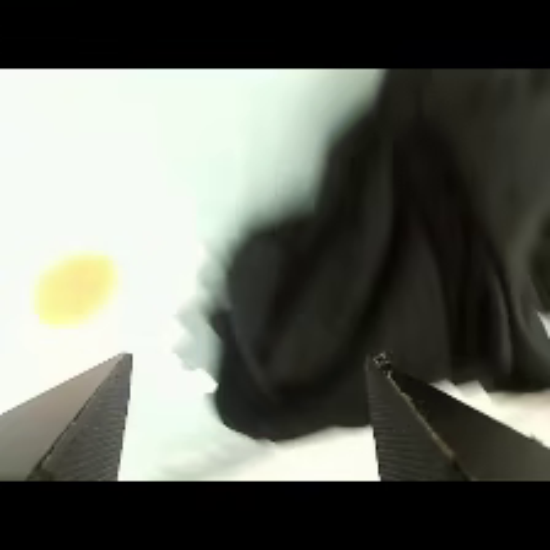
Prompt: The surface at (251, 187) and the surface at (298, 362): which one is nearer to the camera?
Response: The surface at (251, 187) is closer.

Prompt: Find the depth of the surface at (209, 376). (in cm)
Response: Roughly 30.8 centimetres from the viewpoint.

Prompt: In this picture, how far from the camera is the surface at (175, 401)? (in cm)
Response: Roughly 30.0 centimetres.

